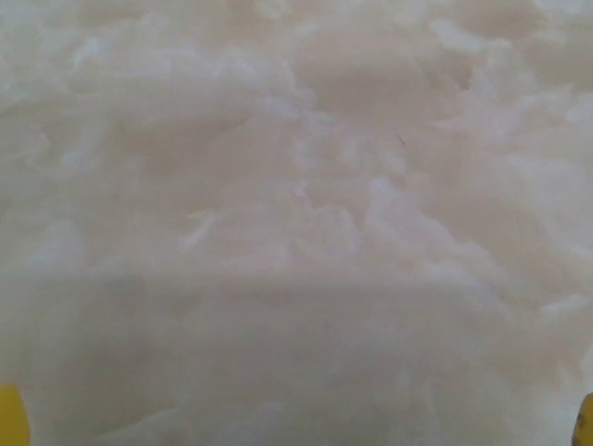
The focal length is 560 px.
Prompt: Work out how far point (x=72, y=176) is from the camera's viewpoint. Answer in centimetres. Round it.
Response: 20 cm

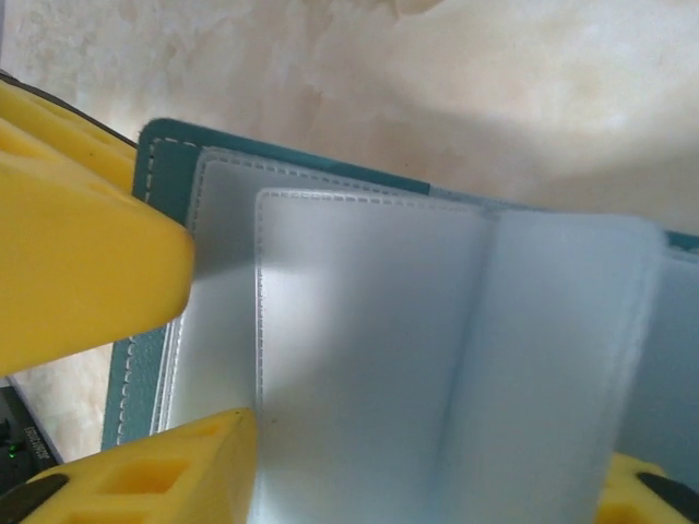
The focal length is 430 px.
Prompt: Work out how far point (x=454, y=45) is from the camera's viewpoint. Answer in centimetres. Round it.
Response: 11 cm

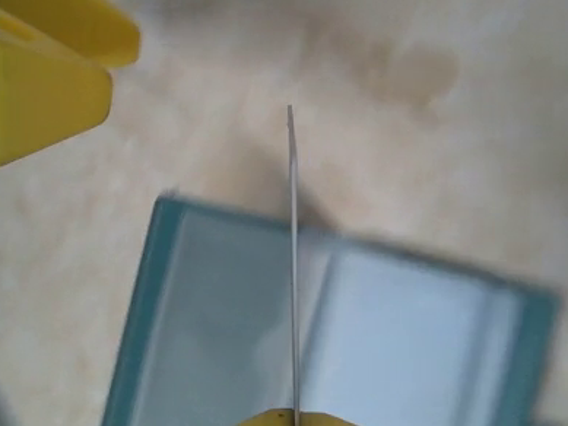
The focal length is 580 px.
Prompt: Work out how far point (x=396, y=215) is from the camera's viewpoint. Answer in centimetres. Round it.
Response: 22 cm

